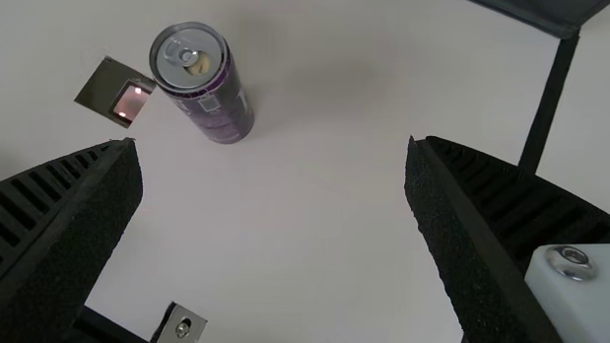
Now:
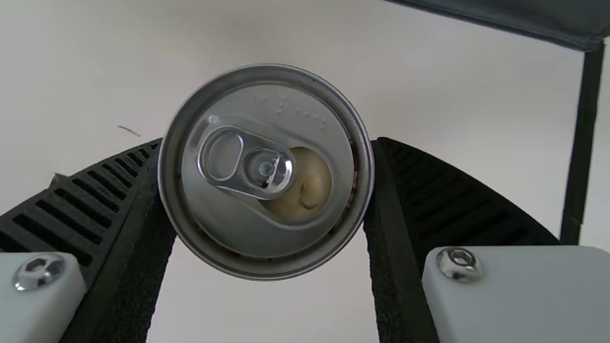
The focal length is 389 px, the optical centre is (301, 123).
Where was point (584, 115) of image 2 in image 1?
[551, 90]
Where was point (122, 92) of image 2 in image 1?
[172, 4]
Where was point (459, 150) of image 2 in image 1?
[439, 97]
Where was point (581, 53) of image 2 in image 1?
[557, 40]
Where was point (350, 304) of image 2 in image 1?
[323, 201]
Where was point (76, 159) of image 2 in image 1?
[125, 48]
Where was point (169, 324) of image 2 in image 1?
[172, 188]
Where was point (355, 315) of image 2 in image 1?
[326, 211]
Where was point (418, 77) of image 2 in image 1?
[414, 35]
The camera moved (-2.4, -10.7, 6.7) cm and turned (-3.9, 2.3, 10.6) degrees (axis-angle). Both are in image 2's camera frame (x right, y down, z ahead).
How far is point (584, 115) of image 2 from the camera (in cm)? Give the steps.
Same point in image 1: (551, 90)
Lens distortion: small
Without the rotation = (551, 90) rotated by (3.9, -2.3, -10.6) degrees = (520, 21)
Disparity in y = 21 - 115 = -94 px
Pixels from centre = 21 - 123 = -102 px
Depth = (focal length · move down - pixels from centre · move ahead) / disparity = (389 · (-10.7) - (-102) · 6.7) / (-94) = (-4162.3 - (-683.4)) / (-94) = -3478.9 / (-94) = 37.0 cm
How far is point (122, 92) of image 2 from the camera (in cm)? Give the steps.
Same point in image 1: (172, 4)
Lens distortion: small
Without the rotation = (172, 4) rotated by (3.9, -2.3, -10.6) degrees = (128, 1)
Disparity in y = 1 - 92 = -91 px
Pixels from centre = 1 - 123 = -122 px
Depth = (focal length · move down - pixels from centre · move ahead) / disparity = (389 · (-10.7) - (-122) · 6.7) / (-91) = (-4162.3 - (-817.4)) / (-91) = -3344.9 / (-91) = 36.8 cm
